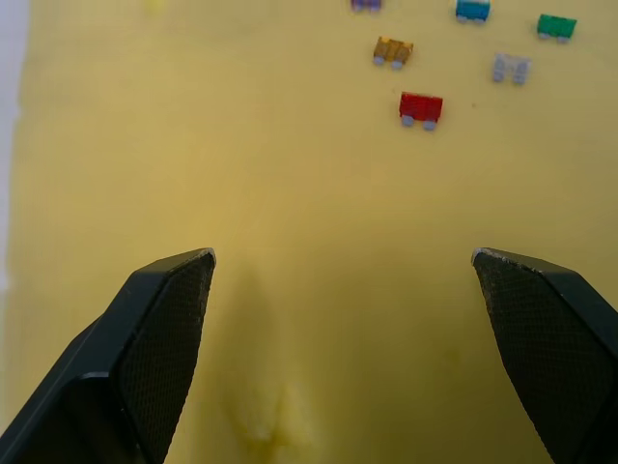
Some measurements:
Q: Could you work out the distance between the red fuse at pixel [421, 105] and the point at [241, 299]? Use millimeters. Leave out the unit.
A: 112
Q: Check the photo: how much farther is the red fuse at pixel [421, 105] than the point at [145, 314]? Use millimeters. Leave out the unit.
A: 100
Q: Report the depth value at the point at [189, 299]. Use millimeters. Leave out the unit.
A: 83
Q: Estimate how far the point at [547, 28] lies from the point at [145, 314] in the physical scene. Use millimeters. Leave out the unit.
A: 239
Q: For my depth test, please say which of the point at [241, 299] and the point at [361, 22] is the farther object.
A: point at [361, 22]
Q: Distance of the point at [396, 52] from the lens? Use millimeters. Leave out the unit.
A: 190
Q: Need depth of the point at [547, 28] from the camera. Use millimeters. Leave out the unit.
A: 200
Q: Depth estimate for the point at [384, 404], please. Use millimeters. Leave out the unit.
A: 98
